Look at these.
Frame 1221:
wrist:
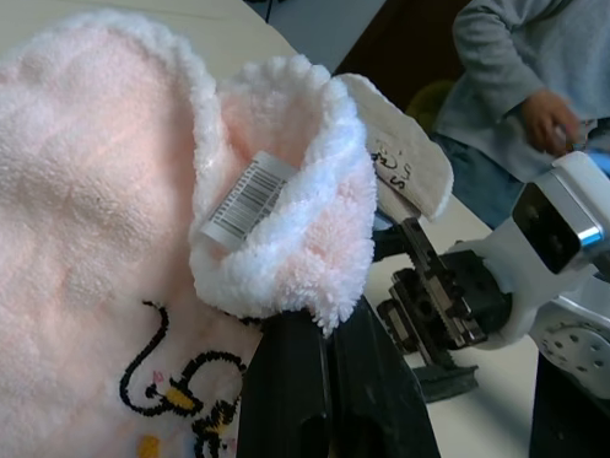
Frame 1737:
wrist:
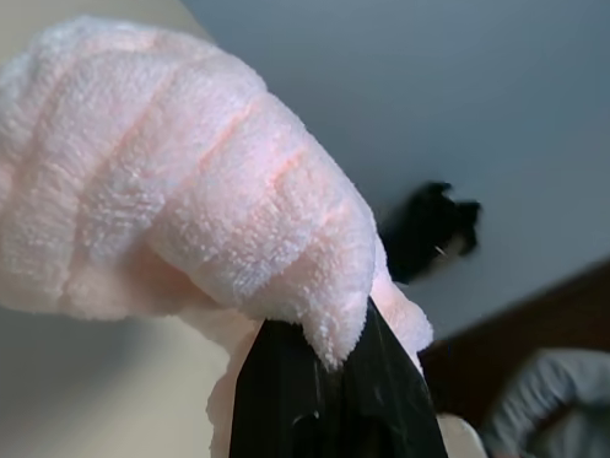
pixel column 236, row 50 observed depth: 1010 millimeters.
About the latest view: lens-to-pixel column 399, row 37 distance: 1082 millimeters.
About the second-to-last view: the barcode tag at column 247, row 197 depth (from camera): 110 millimeters.
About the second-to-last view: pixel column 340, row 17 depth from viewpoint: 2925 millimeters.
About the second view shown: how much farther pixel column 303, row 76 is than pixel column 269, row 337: 1013 millimeters.
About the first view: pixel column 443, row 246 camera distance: 588 millimeters.
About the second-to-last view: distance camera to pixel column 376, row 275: 444 millimeters.
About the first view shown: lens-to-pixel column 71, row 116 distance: 115 millimeters.
